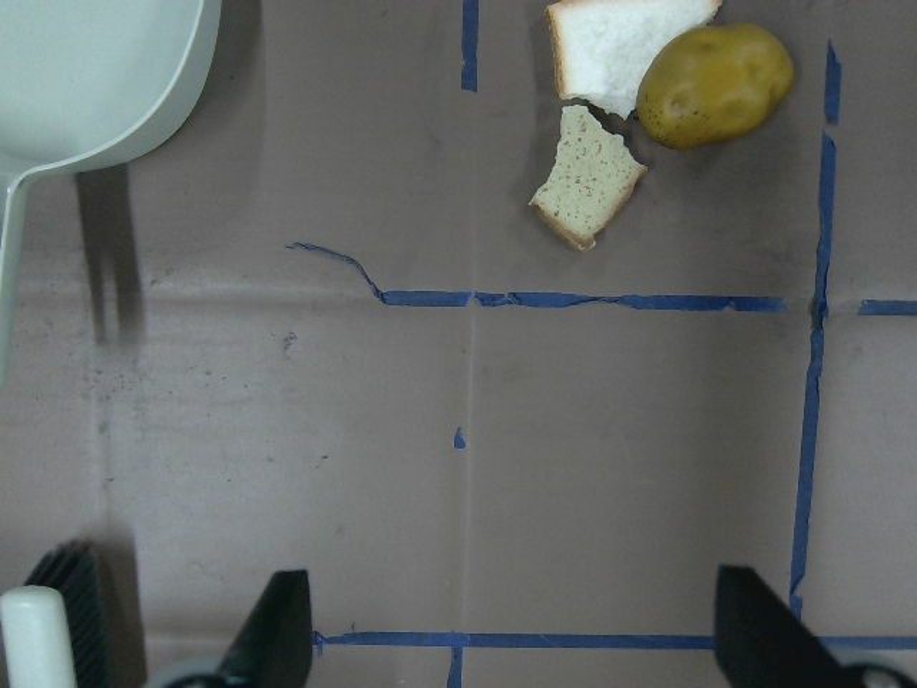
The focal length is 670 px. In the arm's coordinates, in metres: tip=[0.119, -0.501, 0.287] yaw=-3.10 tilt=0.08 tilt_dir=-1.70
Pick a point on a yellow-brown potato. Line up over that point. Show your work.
Yellow-brown potato: at (718, 79)
Spot straight below the gripper: (475, 415)
Error right in the picture ≈ 0.141 m
Error up in the picture ≈ 0.198 m
Picture right, in the arm's axes = (cos(yaw), sin(yaw)) = (cos(-3.10), sin(-3.10)) = (-0.999, -0.042)
Picture up, in the arm's axes = (-sin(yaw), cos(yaw)) = (0.042, -0.999)
Move = error right × picture right + error up × picture up = 0.141 × (-0.999, -0.042) + 0.198 × (0.042, -0.999) = (-0.133, -0.204) m
Target = tip + move = (0.119, -0.501) + (-0.133, -0.204) = (-0.014, -0.705) m
Length of the move = √((-0.133)² + (-0.204)²) = 0.244 m
Lined up before moving (within 0.02 m)? 0.244 ≥ 0.02, so no
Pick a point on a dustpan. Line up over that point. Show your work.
Dustpan: at (103, 78)
Spot straight below the gripper: (475, 415)
Error right in the picture ≈ -0.234 m
Error up in the picture ≈ 0.226 m
Picture right, in the arm's axes = (cos(yaw), sin(yaw)) = (cos(-3.10), sin(-3.10)) = (-0.999, -0.042)
Picture up, in the arm's axes = (-sin(yaw), cos(yaw)) = (0.042, -0.999)
Move = error right × picture right + error up × picture up = -0.234 × (-0.999, -0.042) + 0.226 × (0.042, -0.999) = (0.243, -0.216) m
Target = tip + move = (0.119, -0.501) + (0.243, -0.216) = (0.362, -0.717) m
Length of the move = √(0.243² + (-0.216)²) = 0.325 m
Lined up before moving (within 0.02 m)? 0.325 ≥ 0.02, so no
